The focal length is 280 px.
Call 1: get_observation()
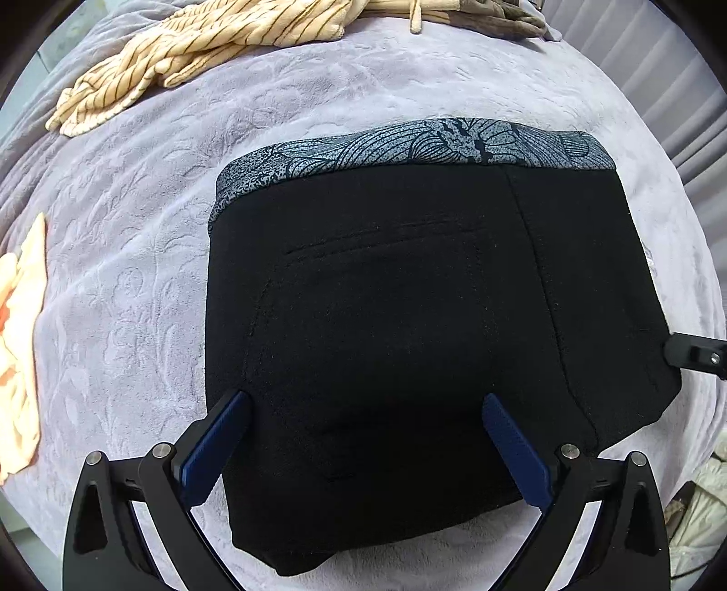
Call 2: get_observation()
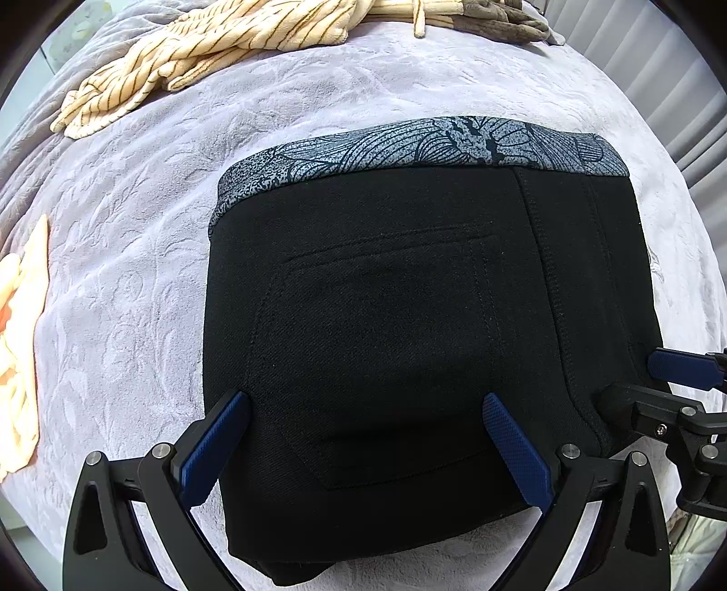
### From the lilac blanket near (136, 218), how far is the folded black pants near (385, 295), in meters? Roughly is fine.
0.20 m

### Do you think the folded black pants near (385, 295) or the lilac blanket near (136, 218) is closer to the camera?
the folded black pants

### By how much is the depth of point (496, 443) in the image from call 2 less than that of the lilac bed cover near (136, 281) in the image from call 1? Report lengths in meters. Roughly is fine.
0.06 m

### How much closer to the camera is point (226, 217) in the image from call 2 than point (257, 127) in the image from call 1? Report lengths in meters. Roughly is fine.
0.06 m

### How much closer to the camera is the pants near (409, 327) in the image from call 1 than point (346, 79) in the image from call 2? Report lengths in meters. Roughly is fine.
0.08 m

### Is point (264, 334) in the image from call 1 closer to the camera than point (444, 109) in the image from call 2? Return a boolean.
true

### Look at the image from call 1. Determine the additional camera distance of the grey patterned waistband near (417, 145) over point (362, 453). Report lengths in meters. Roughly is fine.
0.02 m

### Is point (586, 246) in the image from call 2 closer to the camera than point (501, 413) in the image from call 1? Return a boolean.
false

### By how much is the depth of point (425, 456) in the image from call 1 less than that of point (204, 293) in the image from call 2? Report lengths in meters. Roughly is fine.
0.05 m

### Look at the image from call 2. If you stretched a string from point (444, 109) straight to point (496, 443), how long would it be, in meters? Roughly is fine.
0.21 m

